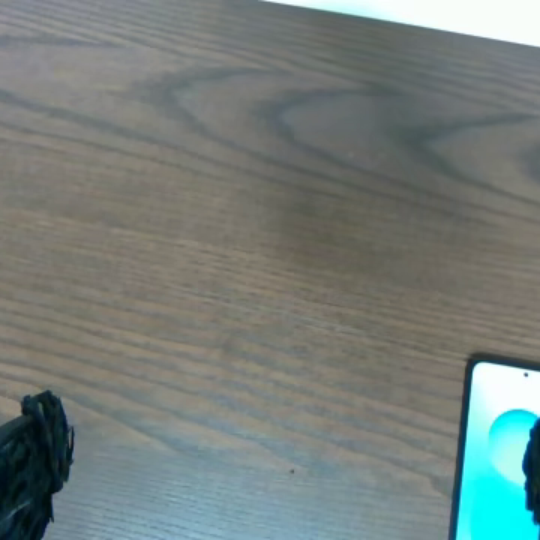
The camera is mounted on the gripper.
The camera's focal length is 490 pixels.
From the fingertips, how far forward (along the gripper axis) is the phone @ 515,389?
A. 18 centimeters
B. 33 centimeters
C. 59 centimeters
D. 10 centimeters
A.
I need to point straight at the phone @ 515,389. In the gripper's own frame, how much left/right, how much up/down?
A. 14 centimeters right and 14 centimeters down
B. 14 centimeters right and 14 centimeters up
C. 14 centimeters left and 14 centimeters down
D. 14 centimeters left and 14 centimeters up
A.
